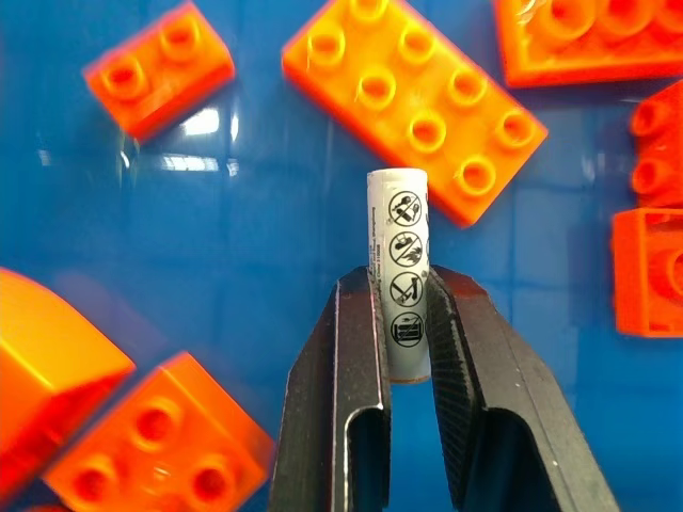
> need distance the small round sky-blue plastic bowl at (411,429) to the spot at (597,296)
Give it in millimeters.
no small round sky-blue plastic bowl in view
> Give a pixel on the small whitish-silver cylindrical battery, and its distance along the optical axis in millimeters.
(396,240), 91 millimetres
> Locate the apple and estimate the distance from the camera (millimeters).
not found
